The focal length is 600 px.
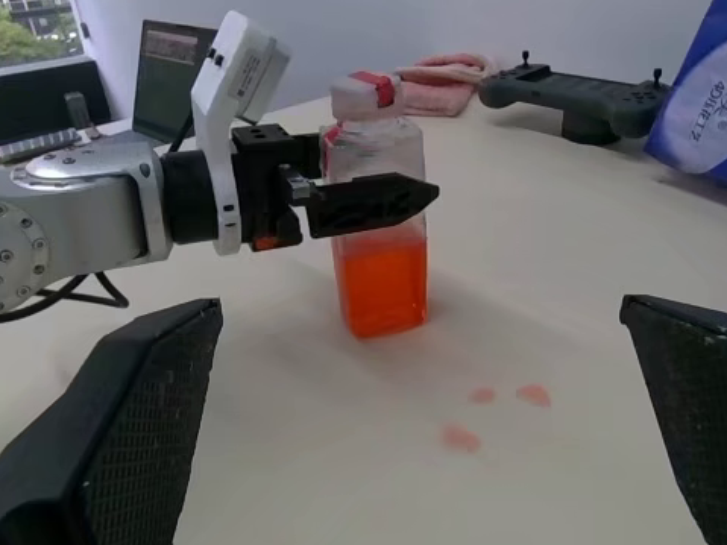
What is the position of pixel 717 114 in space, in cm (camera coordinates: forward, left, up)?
(49.5, -29.9, 13.3)

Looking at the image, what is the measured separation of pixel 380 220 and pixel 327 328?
10.1 centimetres

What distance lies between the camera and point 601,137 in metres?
0.646

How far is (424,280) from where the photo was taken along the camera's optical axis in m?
0.388

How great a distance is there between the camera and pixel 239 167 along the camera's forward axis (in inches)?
12.39

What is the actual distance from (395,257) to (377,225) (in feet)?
0.135

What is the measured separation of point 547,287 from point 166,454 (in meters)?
0.386

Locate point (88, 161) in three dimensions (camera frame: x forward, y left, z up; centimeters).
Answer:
(29.5, 13.7, 5.5)

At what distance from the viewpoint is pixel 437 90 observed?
32.18 inches

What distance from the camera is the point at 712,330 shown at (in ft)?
0.261

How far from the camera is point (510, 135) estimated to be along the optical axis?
70.7 centimetres

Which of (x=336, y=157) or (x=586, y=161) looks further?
(x=586, y=161)

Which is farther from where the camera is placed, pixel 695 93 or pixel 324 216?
pixel 695 93

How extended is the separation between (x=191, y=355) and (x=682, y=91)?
21.96 inches

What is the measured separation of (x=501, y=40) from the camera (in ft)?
2.750

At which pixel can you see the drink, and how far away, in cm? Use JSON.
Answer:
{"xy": [380, 280], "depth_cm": 37.6}

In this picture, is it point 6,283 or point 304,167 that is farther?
point 304,167

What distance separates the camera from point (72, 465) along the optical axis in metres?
0.059
